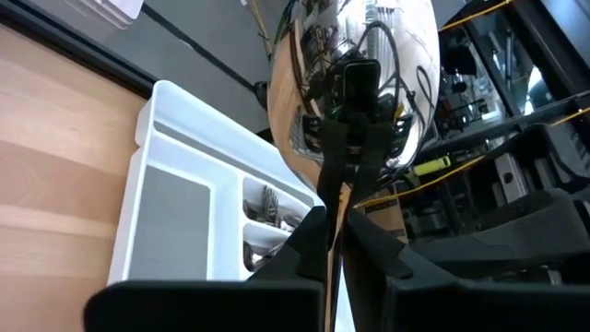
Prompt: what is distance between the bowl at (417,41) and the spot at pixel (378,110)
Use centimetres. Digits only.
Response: 2.2

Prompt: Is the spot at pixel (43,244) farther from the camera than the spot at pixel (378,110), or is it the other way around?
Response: spot at pixel (43,244)

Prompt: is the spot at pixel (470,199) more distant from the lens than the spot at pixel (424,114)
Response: yes

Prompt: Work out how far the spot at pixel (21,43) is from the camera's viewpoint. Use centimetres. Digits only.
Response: 24.6

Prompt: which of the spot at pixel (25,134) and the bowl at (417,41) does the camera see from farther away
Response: spot at pixel (25,134)

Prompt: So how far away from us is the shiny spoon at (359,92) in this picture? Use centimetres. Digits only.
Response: 8.2

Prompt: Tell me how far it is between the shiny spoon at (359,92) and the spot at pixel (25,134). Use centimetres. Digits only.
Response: 27.0

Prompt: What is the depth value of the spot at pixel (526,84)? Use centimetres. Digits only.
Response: 313.5

